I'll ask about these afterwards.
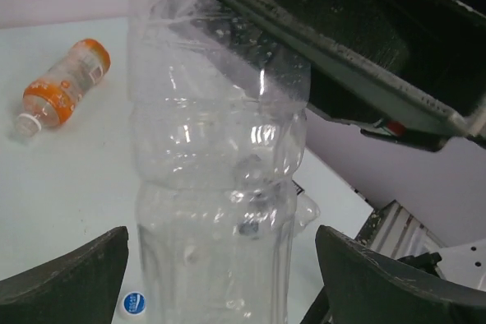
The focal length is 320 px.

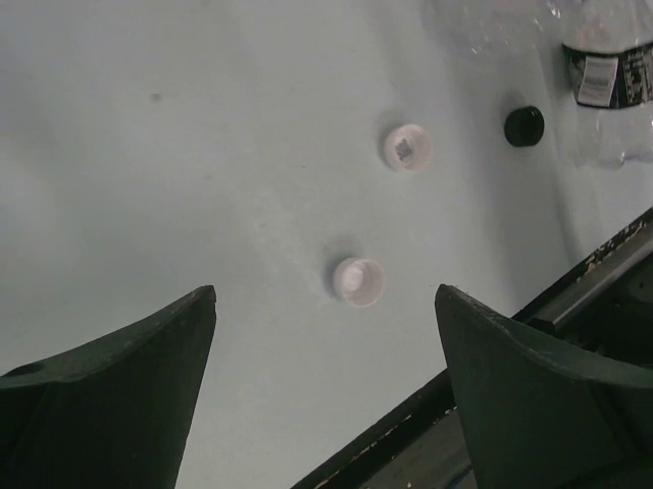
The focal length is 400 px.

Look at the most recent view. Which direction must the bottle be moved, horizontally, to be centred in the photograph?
Left

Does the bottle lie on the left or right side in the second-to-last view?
Left

